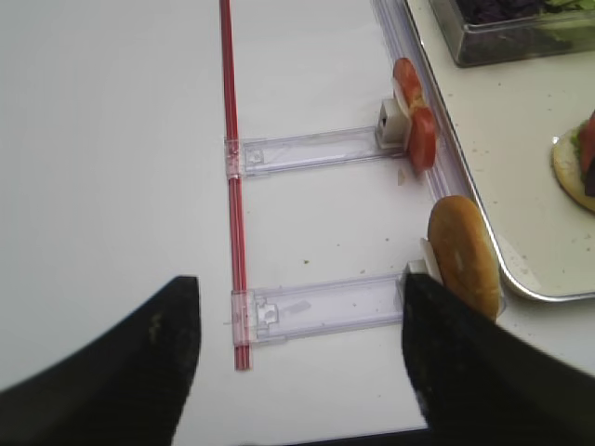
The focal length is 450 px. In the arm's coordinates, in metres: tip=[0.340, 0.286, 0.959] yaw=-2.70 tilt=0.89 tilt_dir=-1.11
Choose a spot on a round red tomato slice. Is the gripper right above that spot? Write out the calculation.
Round red tomato slice: pixel (403, 72)
Spot straight below the gripper: (308, 398)
Offset right in the picture ≈ 0.081 m
Offset up in the picture ≈ 0.227 m
Picture right, in the arm's axes = (cos(yaw), sin(yaw)) = (cos(-2.70), sin(-2.70)) = (-0.904, -0.427)
Picture up, in the arm's axes = (-sin(yaw), cos(yaw)) = (0.427, -0.904)
Move = offset right × picture right + offset up × picture up = 0.081 × (-0.904, -0.427) + 0.227 × (0.427, -0.904) = (0.024, -0.240) m
New position = tip + move = (0.340, 0.286) + (0.024, -0.240) = (0.364, 0.046) m
Length of the move = √(0.024² + (-0.240)²) = 0.241 m
Lined up (within 0.02 m)? 0.241 ≥ 0.02, so no
